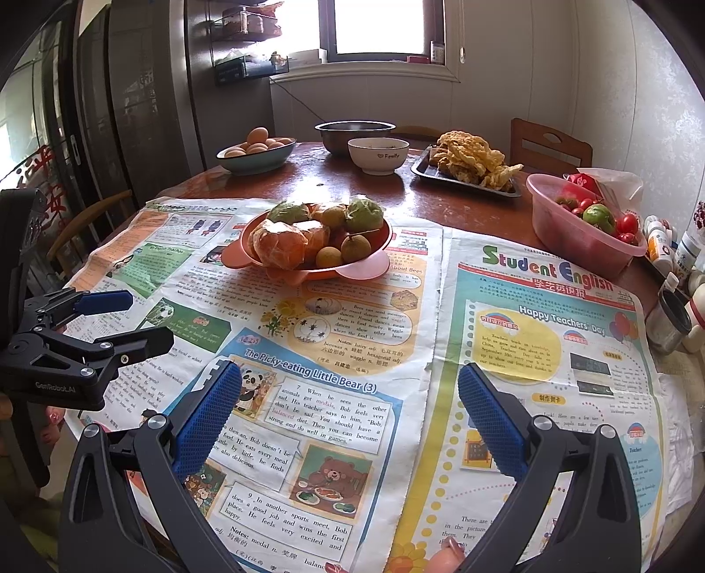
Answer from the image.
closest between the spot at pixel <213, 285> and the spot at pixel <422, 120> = The spot at pixel <213, 285>.
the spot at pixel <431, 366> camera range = 17.7 cm.
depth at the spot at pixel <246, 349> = 19.2 cm.
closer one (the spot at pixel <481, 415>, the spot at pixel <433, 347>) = The spot at pixel <481, 415>.
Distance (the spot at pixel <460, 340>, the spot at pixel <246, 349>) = 16.3 cm.
